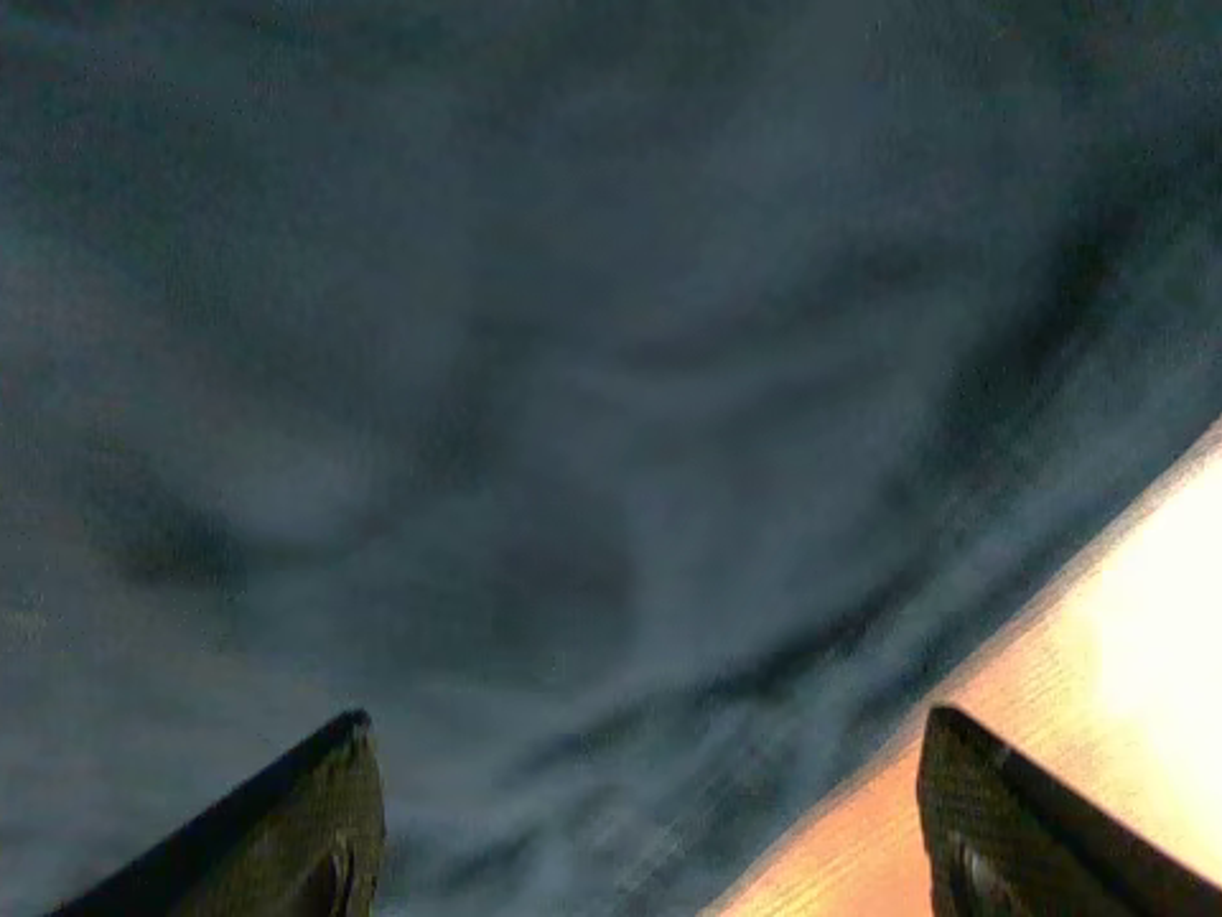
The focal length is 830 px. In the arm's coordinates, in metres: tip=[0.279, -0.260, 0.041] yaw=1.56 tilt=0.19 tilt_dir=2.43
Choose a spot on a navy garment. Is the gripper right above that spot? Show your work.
Navy garment: pixel (528, 373)
Going straight down, the gripper lands at: (615, 567)
Gap right in the image ≈ -0.013 m
Gap up in the image ≈ 0.034 m
Image right, in the arm's axes = (cos(yaw), sin(yaw)) = (cos(1.56), sin(1.56)) = (0.011, 1.000)
Image up, in the arm's axes = (-sin(yaw), cos(yaw)) = (-1.000, 0.011)
Move = gap right × image right + gap up × image up = -0.013 × (0.011, 1.000) + 0.034 × (-1.000, 0.011) = (-0.034, -0.013) m
Goal = tip + move = (0.279, -0.260) + (-0.034, -0.013) = (0.245, -0.273) m
Distance to move = √((-0.034)² + (-0.013)²) = 0.036 m
Lined up (within 0.02 m)? 0.036 ≥ 0.02, so no
